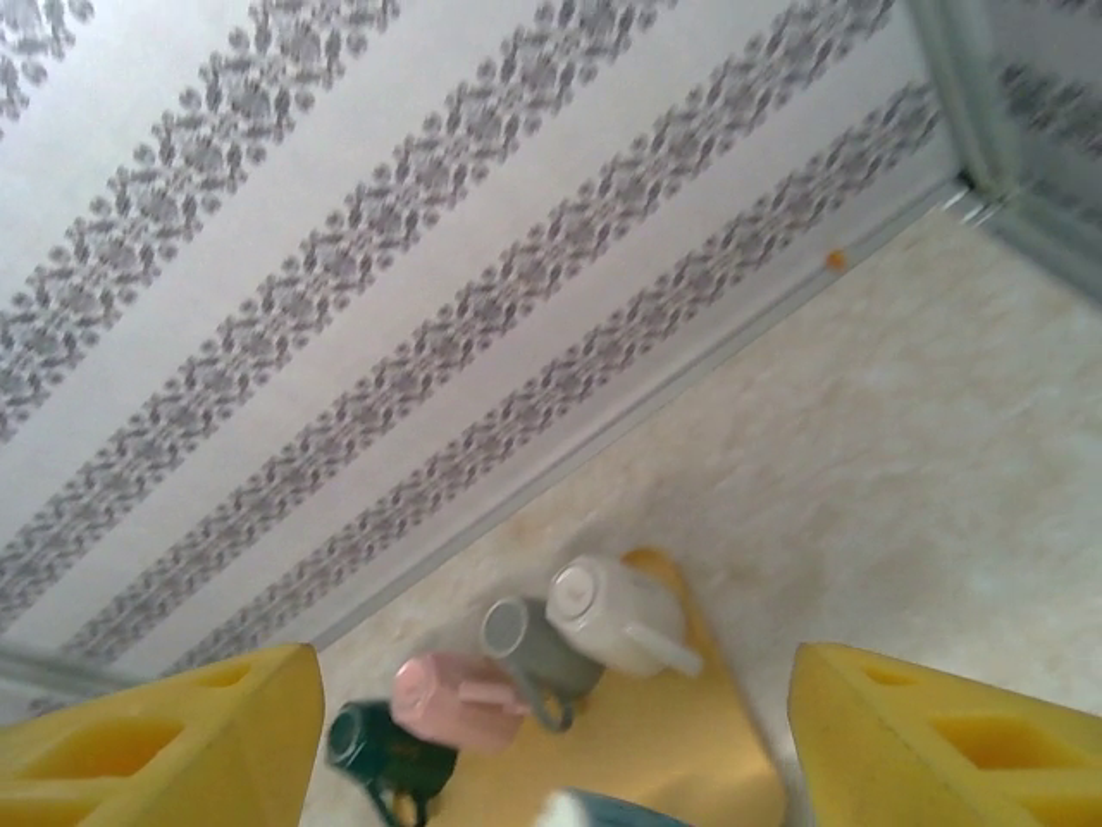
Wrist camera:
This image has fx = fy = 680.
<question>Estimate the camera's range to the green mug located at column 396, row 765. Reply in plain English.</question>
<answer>The green mug located at column 396, row 765 sits about 0.626 metres away.</answer>
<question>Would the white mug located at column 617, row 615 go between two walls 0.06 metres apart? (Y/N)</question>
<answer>N</answer>
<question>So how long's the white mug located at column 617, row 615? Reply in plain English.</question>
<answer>Somewhere around 0.129 metres.</answer>
